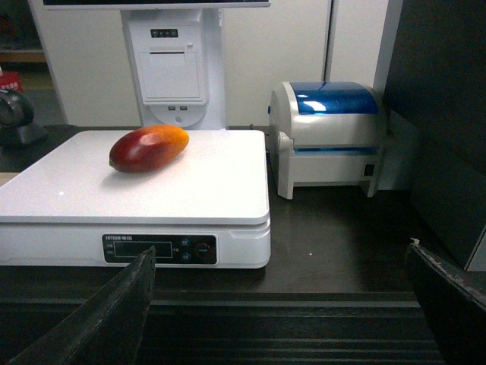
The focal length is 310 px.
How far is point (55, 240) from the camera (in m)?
0.356
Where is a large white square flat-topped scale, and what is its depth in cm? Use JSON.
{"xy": [218, 220], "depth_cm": 34.2}
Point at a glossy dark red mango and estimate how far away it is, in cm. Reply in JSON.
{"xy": [149, 147], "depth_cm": 40.4}
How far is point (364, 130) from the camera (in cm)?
47.7
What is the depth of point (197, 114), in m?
0.634
